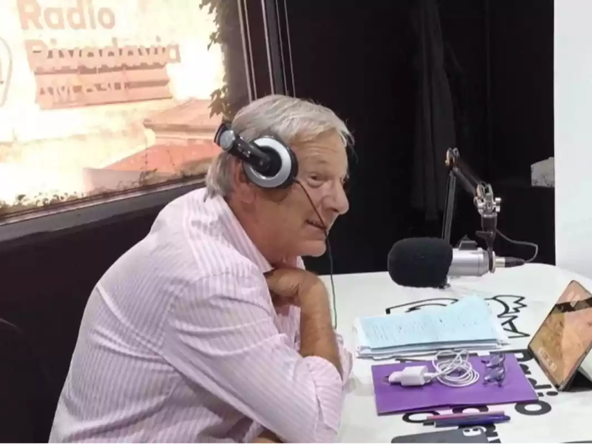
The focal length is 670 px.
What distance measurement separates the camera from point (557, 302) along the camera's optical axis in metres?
1.43

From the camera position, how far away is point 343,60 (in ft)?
9.85

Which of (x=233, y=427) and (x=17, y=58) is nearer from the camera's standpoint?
(x=233, y=427)

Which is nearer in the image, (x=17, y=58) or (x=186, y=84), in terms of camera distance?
(x=17, y=58)

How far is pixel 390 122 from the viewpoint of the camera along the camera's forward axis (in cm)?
324

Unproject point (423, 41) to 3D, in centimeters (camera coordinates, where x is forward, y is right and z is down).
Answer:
(303, 58, -82)

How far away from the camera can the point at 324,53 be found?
293 cm

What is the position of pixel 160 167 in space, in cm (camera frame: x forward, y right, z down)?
(234, -47, -19)

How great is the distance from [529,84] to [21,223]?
2.54 meters

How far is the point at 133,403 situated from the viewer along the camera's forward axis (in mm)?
1020

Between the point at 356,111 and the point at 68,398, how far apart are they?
2235 millimetres

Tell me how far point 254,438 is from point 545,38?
110 inches

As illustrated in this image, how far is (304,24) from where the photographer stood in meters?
2.85

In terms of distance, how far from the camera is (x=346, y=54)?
3.01 m

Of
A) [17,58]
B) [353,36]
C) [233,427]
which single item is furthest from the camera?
[353,36]

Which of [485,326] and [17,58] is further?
[17,58]

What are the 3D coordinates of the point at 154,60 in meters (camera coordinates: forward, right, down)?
(2.32, -0.49, -0.56)

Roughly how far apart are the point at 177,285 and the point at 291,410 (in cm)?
25

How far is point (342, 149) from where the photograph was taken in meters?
1.16

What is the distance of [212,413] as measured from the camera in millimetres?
1025

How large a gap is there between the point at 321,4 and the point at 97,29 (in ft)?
3.70

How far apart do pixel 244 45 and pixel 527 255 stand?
1.73 meters

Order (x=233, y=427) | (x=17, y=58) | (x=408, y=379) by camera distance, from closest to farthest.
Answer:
(x=233, y=427) → (x=408, y=379) → (x=17, y=58)
